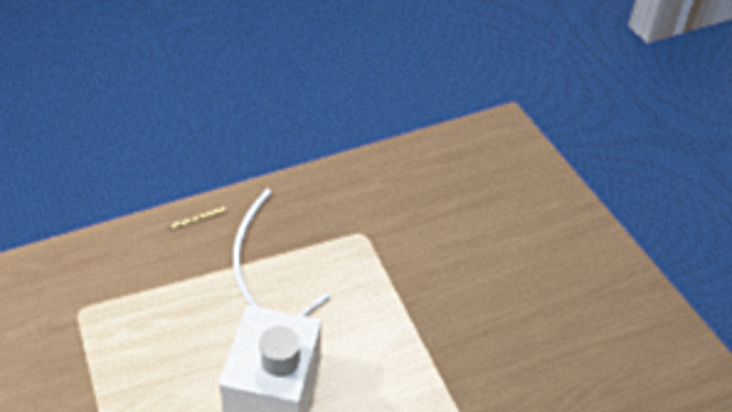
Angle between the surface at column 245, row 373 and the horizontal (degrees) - 1°
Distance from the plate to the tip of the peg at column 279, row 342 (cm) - 3 centimetres
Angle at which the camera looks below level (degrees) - 47°
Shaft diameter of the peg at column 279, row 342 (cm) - 3 centimetres
